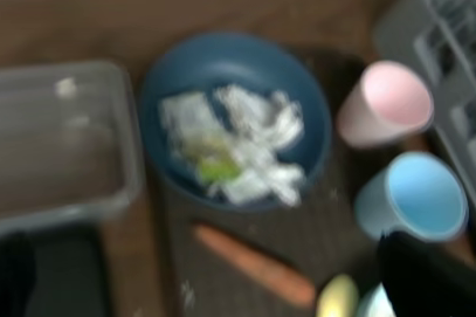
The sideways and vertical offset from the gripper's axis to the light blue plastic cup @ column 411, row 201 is 21.2 cm right and 17.8 cm down.
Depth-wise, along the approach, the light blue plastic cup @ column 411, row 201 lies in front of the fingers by 23.9 cm.
